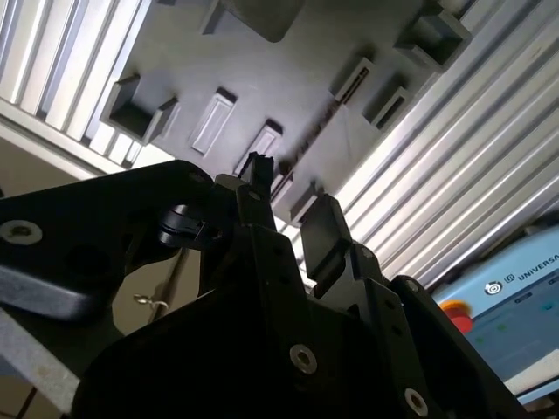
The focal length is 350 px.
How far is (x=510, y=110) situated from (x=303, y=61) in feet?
0.599

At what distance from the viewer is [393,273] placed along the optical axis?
1.239ft

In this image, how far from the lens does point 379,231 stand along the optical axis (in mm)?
353

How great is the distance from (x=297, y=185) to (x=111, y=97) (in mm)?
166

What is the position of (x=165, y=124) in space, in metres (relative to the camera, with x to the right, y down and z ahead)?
(-0.096, -0.072, 0.293)

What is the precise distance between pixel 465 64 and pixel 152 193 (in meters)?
0.282

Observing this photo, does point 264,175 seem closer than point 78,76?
Yes

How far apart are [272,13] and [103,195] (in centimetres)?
9.9

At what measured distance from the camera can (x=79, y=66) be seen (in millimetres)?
279

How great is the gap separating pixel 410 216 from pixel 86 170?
31.7 cm

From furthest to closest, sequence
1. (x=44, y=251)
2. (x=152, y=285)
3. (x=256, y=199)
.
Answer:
1. (x=152, y=285)
2. (x=256, y=199)
3. (x=44, y=251)

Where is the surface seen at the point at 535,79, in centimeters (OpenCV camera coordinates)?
(21.0, -10.6, 28.0)

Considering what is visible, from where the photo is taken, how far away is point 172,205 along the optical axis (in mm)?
92

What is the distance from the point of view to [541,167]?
317 mm

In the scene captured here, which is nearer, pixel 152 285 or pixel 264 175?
pixel 264 175

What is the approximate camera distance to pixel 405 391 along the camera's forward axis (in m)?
0.065

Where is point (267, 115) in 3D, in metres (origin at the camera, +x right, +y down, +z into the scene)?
(-0.009, -0.078, 0.289)

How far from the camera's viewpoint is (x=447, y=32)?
0.237m

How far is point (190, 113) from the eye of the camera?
11.34 inches

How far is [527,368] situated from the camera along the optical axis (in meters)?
0.408

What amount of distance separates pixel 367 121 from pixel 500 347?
31.2 centimetres

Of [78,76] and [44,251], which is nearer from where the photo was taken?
[44,251]

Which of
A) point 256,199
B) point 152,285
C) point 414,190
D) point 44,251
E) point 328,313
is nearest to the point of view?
point 44,251
